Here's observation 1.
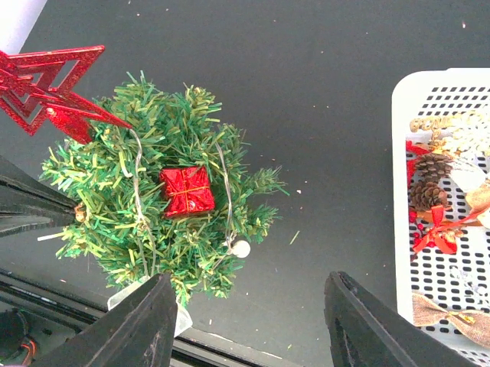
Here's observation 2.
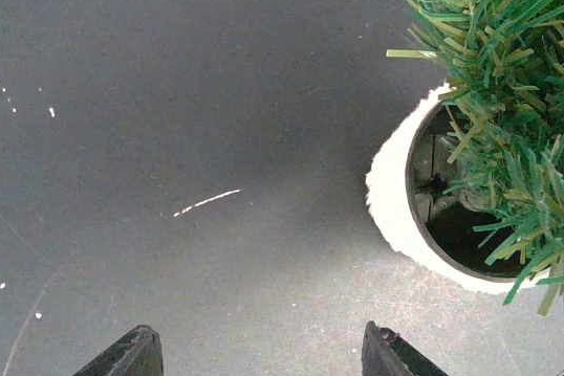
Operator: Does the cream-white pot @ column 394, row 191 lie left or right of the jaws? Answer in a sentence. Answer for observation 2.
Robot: For alignment with the cream-white pot @ column 394, row 191, the direction of travel is right.
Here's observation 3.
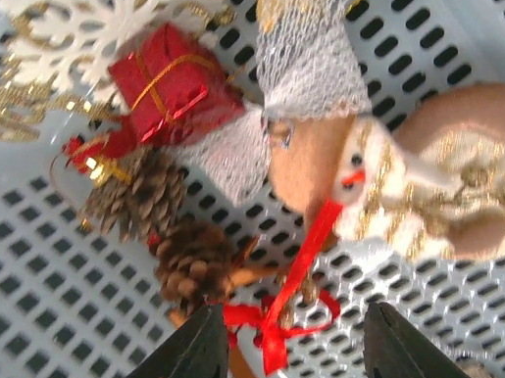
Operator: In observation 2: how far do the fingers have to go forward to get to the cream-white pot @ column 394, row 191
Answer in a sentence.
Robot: The forward offset of the cream-white pot @ column 394, row 191 from the gripper's fingertips along the gripper's pointing direction is 11.4 cm.
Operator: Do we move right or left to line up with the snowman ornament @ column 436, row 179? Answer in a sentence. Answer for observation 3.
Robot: With the gripper as reference, the snowman ornament @ column 436, row 179 sits to the right.
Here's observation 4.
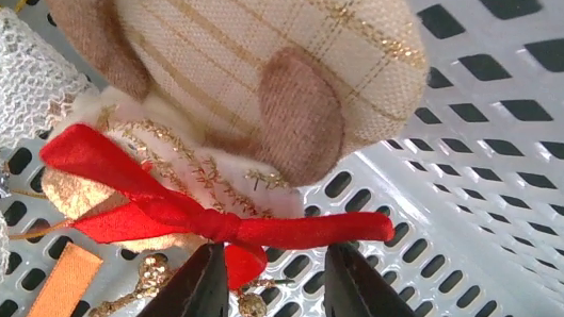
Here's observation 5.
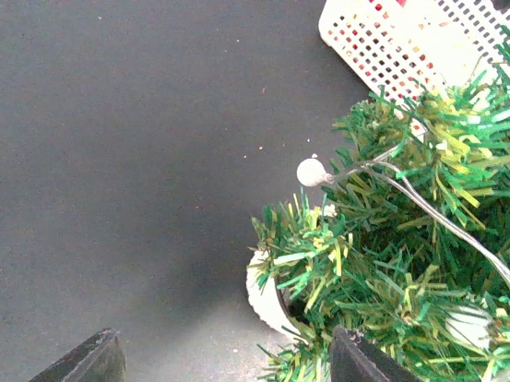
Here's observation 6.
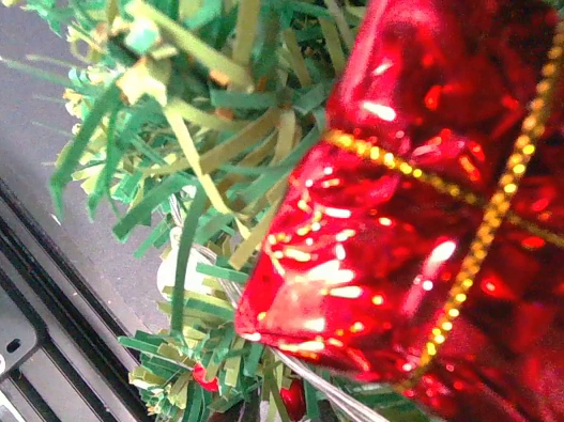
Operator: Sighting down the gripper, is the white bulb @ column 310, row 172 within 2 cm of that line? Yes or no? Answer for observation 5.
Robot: no
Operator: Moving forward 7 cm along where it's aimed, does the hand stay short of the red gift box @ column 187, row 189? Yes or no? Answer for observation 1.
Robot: yes
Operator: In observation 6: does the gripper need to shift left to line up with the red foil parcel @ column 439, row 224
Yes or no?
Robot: no
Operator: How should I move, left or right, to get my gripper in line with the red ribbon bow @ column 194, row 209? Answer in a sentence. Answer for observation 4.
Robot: To bring the tool in line with the red ribbon bow @ column 194, row 209, nudge it left.
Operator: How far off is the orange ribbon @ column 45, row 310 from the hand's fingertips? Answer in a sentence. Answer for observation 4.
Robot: The separation between the fingertips and the orange ribbon @ column 45, row 310 measures 9.7 cm.
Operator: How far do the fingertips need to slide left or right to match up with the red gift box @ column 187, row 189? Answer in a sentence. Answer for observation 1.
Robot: Centering the tool tip on the red gift box @ column 187, row 189 calls for a sideways translation of 4.1 cm to the left.
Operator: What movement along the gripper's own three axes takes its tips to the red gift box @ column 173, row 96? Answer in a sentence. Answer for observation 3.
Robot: Your fingertips get to the red gift box @ column 173, row 96 if you move the hand 4.3 cm to the left, 4.3 cm up and 6.3 cm forward.
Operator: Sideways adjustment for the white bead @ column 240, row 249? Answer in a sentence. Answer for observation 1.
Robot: The left/right gap between the gripper fingers and the white bead @ column 240, row 249 measures 0.6 cm to the left.
